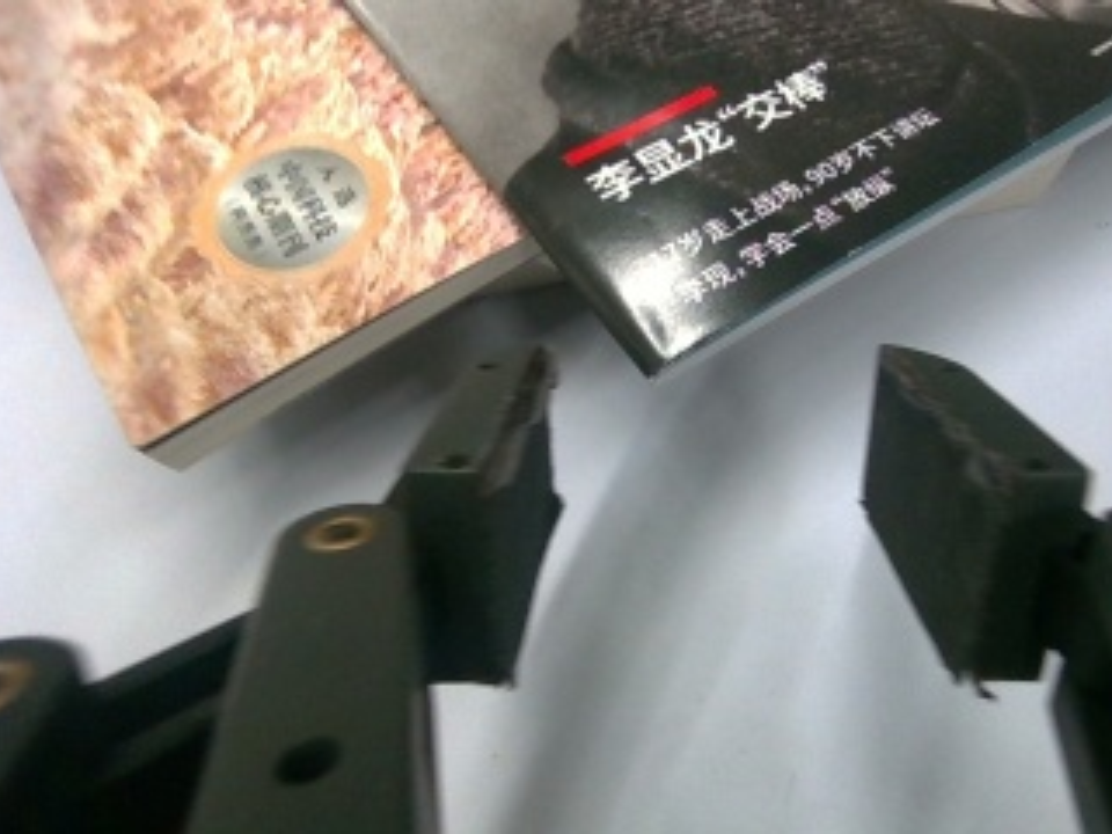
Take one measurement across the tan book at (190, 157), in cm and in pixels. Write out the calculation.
Real size ≈ 6.3 cm
Endpoints: (38, 244), (380, 51)
Apparent size = √((380 − 38)² + (244 − 51)²) = 393 px
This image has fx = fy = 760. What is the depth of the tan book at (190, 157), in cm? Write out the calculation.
Depth = focal length × real size / apparent size = 760 × 6.3 / 393 = 12.2 cm
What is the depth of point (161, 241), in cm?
11.7
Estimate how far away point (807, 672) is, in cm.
12.1
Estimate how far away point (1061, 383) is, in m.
0.148
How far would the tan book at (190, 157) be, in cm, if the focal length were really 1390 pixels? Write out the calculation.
Depth = focal length × real size / apparent size = 1390 × 6.3 / 393 = 22.3 cm
